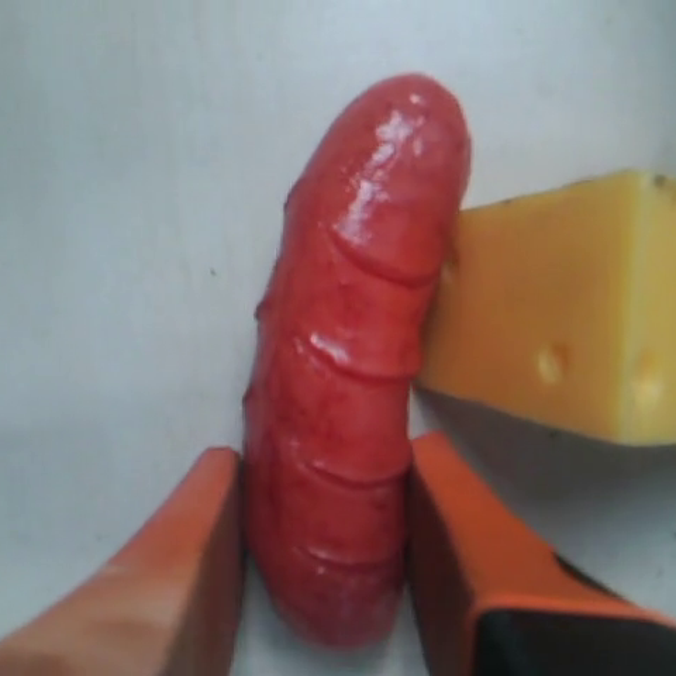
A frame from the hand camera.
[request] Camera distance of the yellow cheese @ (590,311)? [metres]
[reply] Roughly 0.091 m.
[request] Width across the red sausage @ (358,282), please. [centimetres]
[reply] It's about 2.6 cm across.
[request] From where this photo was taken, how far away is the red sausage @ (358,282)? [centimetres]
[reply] Roughly 10.3 cm.
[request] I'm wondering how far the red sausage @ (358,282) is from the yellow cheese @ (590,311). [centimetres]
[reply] My estimate is 3.2 cm.
